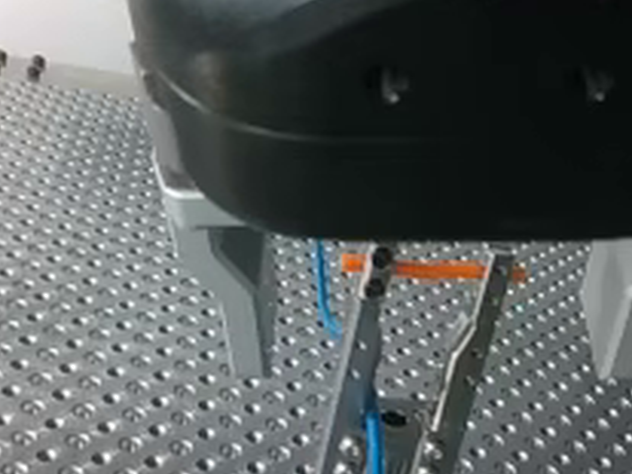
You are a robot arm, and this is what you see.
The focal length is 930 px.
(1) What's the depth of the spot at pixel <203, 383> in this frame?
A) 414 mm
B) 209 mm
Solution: A) 414 mm
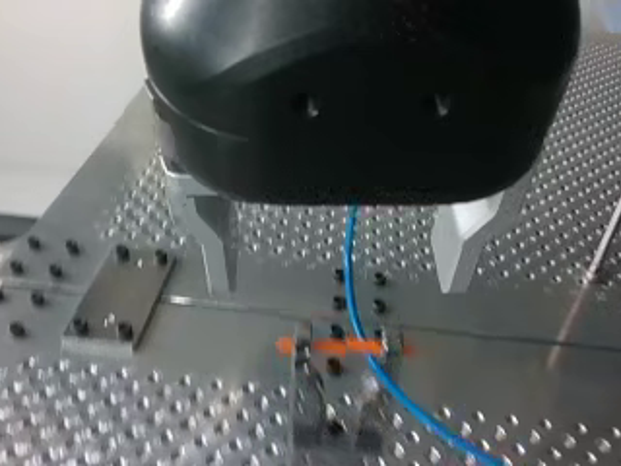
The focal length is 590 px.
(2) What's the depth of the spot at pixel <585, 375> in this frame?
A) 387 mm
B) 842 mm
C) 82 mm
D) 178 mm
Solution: A) 387 mm
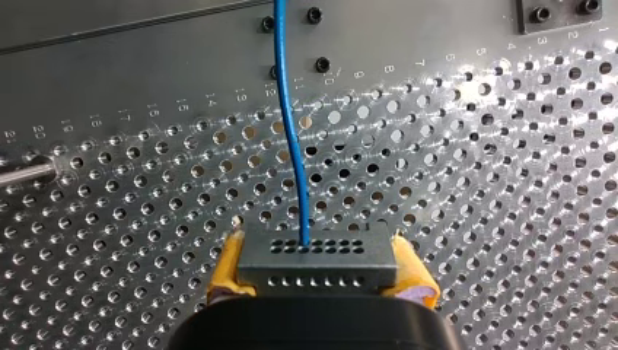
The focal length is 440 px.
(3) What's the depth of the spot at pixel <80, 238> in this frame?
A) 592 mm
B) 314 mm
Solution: B) 314 mm
